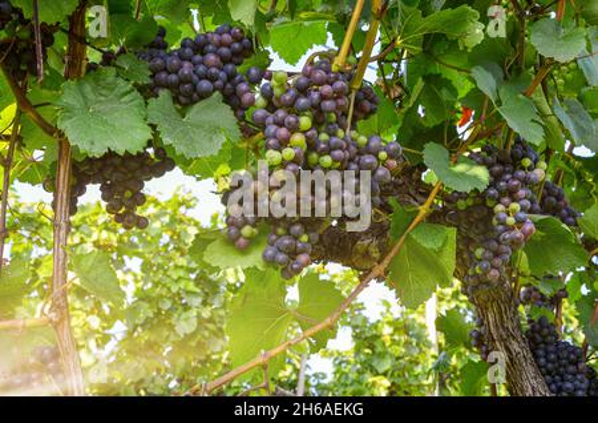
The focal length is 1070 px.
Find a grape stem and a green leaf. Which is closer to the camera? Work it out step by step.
Grape stem: at (332, 315), depth: about 108.0 cm
Green leaf: at (258, 318), depth: about 124.4 cm
Comparison: 108.0 < 124.4
Closer to the camera: grape stem
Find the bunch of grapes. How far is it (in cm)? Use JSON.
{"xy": [311, 145], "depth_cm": 99.6}
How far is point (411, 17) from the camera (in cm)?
109.6
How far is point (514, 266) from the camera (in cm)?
140.5
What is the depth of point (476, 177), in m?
1.11
